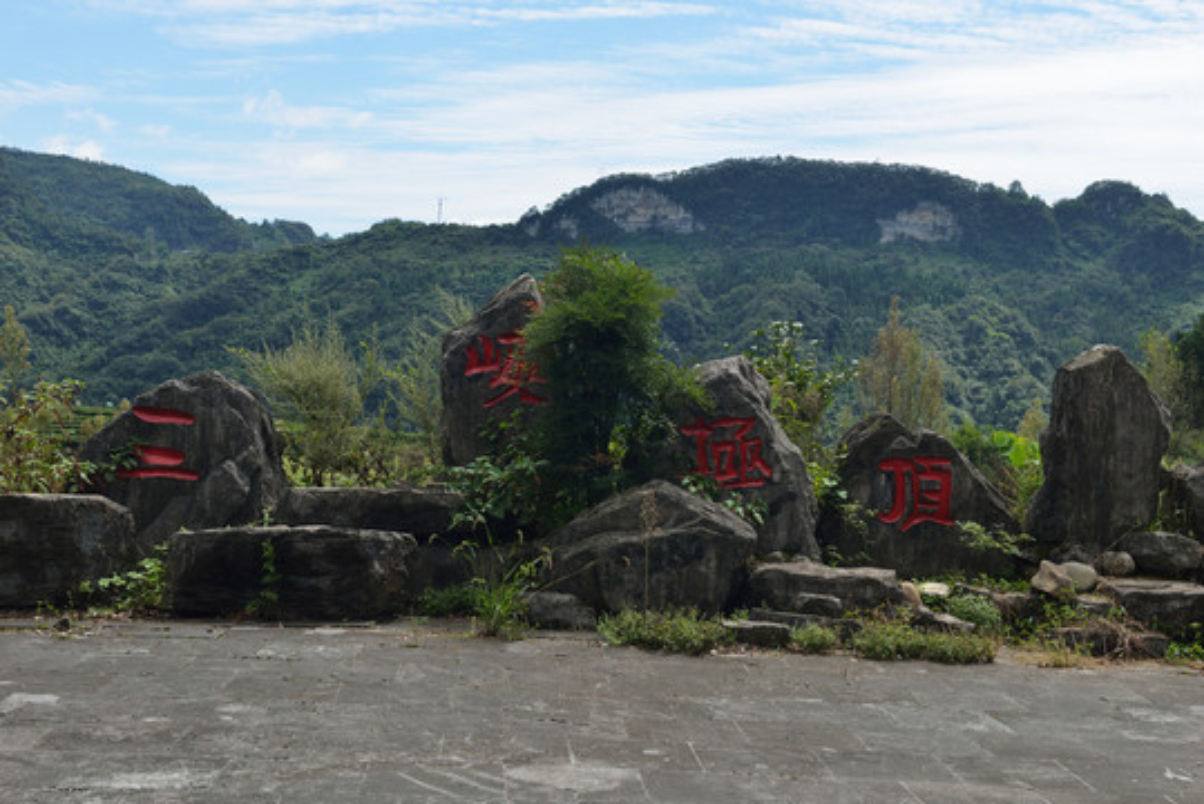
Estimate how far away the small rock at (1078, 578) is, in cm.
836.7
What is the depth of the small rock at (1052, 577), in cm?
825.0
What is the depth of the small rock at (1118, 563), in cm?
864.1
